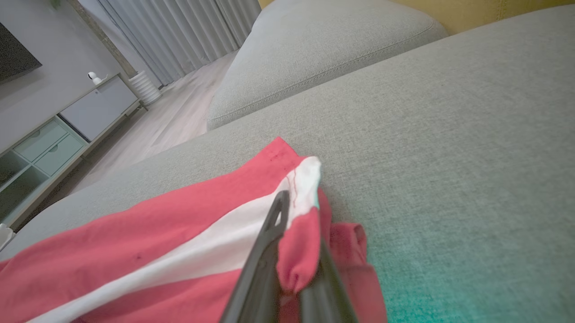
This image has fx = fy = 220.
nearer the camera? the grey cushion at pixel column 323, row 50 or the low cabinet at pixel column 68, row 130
the grey cushion
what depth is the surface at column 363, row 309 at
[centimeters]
approximately 9 cm
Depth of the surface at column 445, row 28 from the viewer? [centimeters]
approximately 42 cm
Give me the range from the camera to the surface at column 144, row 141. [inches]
approximately 71 in
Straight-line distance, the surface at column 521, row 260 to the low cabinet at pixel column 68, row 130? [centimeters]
approximately 262 cm
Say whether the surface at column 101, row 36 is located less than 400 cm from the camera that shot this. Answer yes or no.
yes
